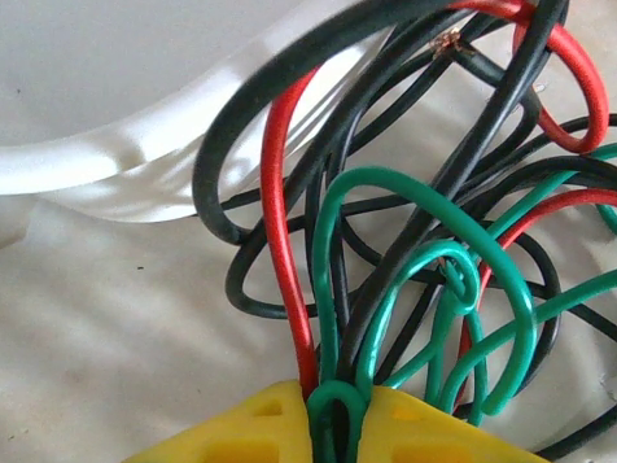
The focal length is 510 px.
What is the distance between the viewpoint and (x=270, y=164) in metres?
0.075

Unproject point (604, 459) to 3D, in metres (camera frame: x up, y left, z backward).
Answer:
(-0.053, -0.069, -0.114)

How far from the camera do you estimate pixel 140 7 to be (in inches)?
5.88

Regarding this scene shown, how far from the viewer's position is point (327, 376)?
86 mm

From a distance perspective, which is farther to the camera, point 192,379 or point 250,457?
point 192,379

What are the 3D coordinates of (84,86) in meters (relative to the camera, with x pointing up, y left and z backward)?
(0.040, 0.062, -0.144)

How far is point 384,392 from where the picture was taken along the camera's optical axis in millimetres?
89

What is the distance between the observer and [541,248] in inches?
4.79

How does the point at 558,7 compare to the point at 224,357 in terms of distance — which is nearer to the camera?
the point at 558,7

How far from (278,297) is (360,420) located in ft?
0.176

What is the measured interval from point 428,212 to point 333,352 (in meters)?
0.029

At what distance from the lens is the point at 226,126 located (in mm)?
66

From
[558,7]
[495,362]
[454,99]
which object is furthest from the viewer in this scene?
[454,99]

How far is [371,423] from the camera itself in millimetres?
76

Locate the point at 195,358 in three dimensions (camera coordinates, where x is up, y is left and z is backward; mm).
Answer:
(-31, 28, -126)

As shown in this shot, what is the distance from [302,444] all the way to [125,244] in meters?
0.083

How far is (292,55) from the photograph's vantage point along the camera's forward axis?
0.060m

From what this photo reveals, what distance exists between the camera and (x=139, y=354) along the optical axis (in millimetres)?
127

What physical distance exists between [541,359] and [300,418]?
0.067 metres

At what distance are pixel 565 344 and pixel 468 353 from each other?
0.034m

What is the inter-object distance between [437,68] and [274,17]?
0.051m

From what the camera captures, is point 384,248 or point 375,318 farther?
point 384,248

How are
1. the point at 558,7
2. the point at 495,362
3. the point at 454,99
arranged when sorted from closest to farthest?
the point at 558,7 → the point at 495,362 → the point at 454,99
